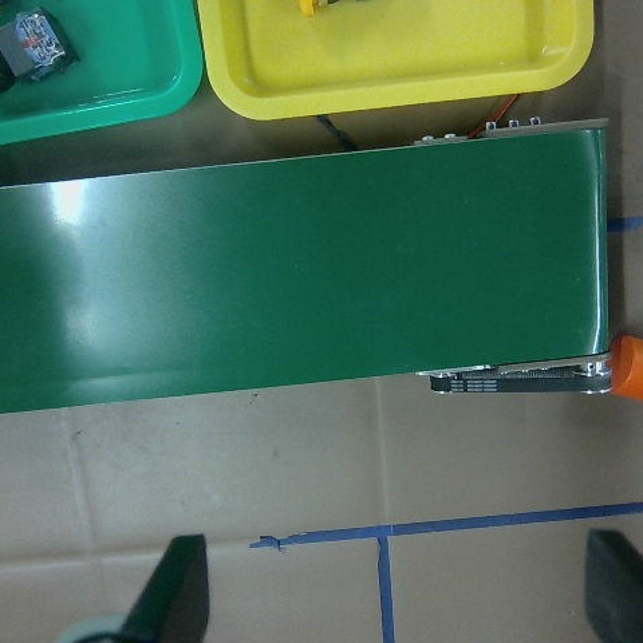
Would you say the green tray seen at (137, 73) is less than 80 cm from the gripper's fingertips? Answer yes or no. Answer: yes
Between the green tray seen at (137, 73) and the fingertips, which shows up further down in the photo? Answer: the fingertips
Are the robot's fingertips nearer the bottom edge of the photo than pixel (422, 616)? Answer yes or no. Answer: no
